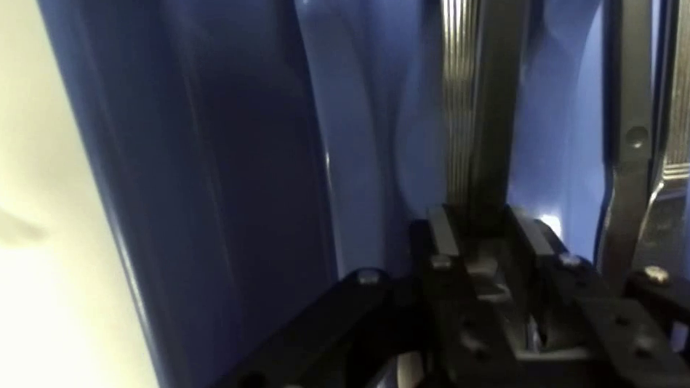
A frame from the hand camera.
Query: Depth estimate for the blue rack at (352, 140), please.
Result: 17.9 cm, roughly.
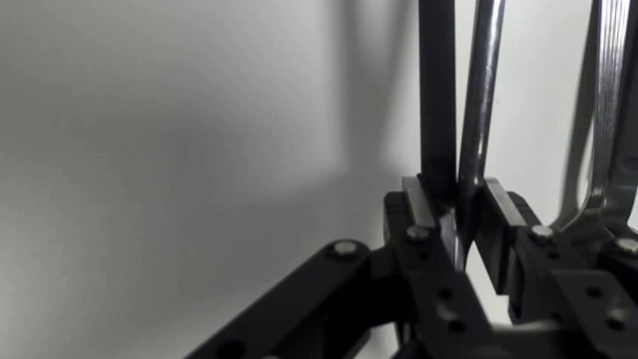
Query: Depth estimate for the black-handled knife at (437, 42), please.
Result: 15.1 cm, roughly.
